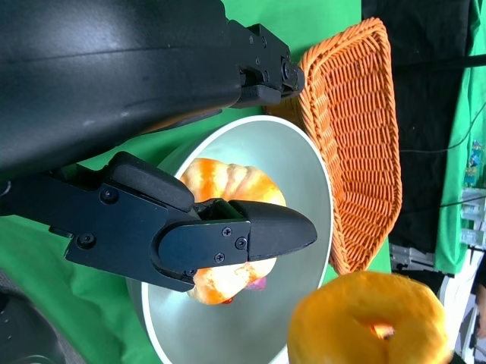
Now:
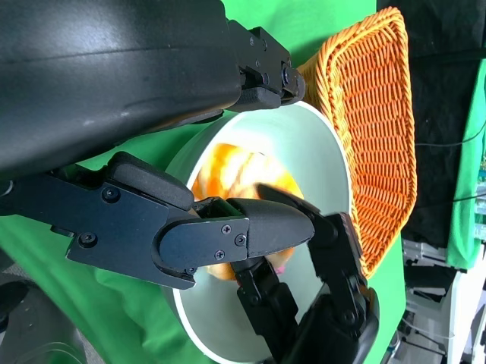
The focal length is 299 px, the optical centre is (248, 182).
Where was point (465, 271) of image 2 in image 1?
[453, 275]
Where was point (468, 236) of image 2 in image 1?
[455, 241]
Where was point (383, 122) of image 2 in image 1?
[367, 130]
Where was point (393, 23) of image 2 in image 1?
[376, 34]
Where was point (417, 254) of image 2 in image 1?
[405, 259]
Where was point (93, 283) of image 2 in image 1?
[69, 296]
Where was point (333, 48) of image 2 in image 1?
[315, 58]
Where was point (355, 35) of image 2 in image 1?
[336, 45]
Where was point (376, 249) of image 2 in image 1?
[361, 257]
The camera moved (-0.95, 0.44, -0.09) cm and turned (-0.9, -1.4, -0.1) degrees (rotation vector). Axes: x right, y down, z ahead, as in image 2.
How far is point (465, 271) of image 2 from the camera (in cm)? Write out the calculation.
Same point in image 1: (453, 275)
Lens distortion: small
Without the rotation = (453, 275) rotated by (0.9, 1.4, 0.1) degrees = (463, 272)
Parallax in x = 463 - 465 = -2 px, too small to triangulate
Estimated depth ≈ 96.8 cm
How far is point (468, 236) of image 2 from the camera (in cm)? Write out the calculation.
Same point in image 1: (455, 241)
Lens distortion: small
Without the rotation = (455, 241) rotated by (0.9, 1.4, 0.1) degrees = (465, 237)
Parallax in x = 465 - 468 = -3 px, too small to triangulate
Estimated depth ≈ 90.1 cm
